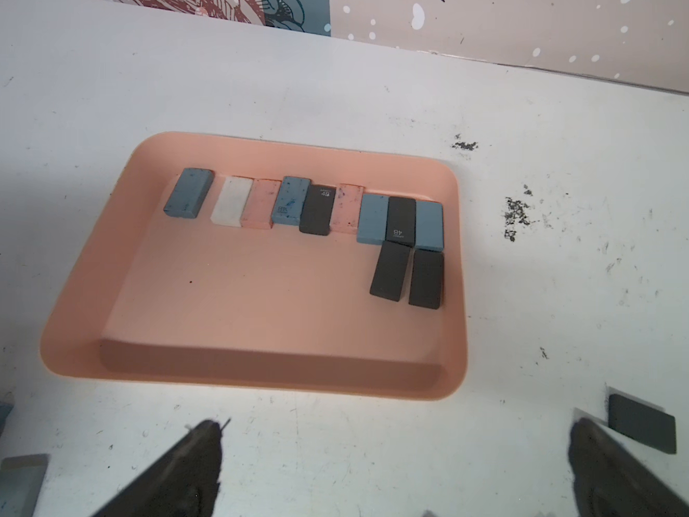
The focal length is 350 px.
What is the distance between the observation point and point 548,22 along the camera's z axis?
0.389m

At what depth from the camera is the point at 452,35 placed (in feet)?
1.407

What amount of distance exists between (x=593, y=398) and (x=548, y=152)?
23.6cm

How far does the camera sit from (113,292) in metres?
0.295

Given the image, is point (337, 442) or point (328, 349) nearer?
point (337, 442)

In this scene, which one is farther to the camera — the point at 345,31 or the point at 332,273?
the point at 345,31

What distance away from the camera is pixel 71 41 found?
43.2cm

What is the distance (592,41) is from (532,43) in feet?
0.241

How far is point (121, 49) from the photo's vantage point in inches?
16.83

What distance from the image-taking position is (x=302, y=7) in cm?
44.6

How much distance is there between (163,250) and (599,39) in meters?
0.540

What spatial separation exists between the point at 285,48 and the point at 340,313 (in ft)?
1.050

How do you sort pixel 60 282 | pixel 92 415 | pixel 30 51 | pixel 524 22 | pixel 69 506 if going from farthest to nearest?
1. pixel 30 51
2. pixel 524 22
3. pixel 60 282
4. pixel 92 415
5. pixel 69 506

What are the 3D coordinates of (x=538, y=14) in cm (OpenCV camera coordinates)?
(24.0, -28.1, 38.7)

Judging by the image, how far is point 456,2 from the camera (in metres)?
0.399

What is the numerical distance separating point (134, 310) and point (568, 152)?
17.05 inches

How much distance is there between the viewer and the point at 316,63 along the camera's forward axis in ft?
1.367

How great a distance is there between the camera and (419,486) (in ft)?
0.777

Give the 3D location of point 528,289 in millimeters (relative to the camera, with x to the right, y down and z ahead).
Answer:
(162, 26, 289)

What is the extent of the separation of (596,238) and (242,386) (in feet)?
1.090

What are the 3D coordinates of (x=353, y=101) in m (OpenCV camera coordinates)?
(0.013, -0.166, 0.389)

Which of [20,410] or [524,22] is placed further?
[524,22]

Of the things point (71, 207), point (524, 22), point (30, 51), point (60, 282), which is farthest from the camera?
point (30, 51)
